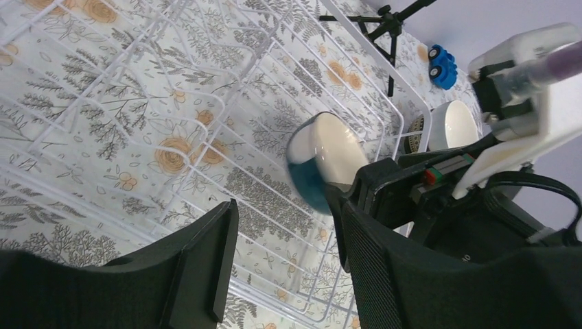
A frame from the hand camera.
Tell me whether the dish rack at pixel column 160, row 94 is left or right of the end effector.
left

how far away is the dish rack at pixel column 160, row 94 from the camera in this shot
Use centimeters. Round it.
31 cm

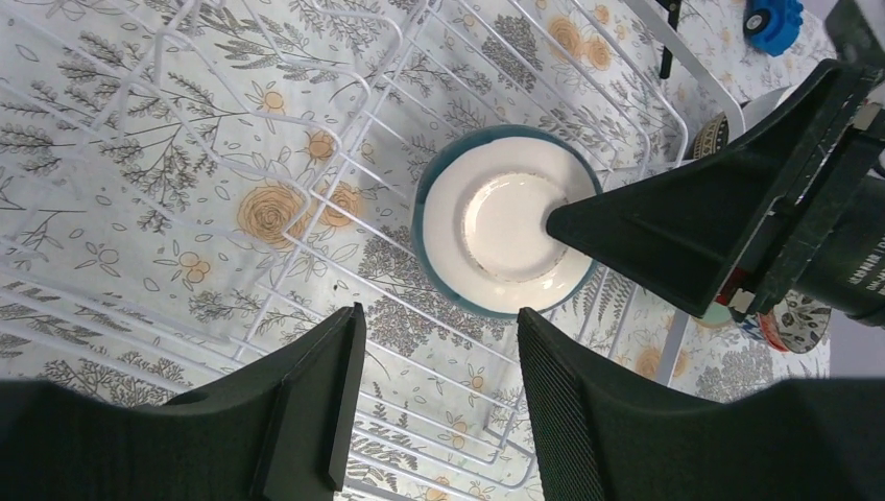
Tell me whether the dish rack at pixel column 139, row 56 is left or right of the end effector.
left

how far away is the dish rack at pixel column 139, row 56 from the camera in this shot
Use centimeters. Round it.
24 cm

